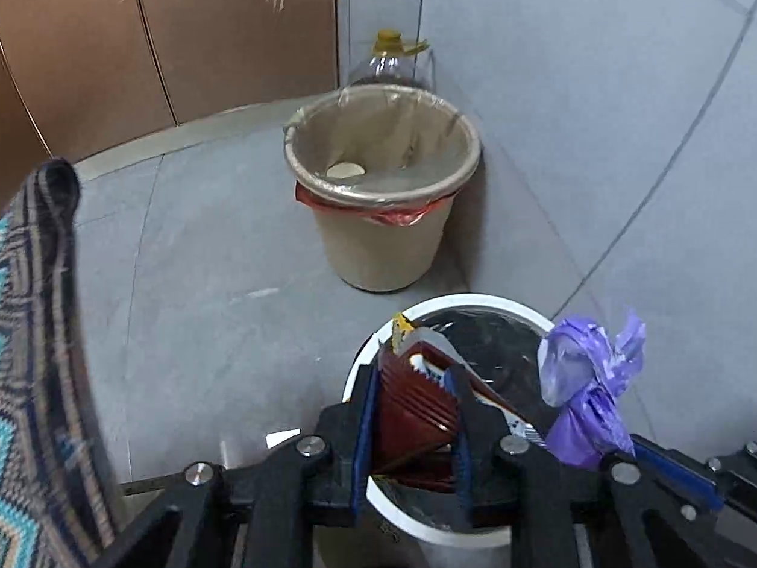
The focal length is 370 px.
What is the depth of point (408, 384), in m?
0.109
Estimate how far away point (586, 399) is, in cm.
14.1
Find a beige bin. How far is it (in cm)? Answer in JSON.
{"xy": [380, 159], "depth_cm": 63.3}
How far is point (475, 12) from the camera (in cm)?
40.7
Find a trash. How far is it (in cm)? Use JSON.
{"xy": [584, 371], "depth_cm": 14.2}
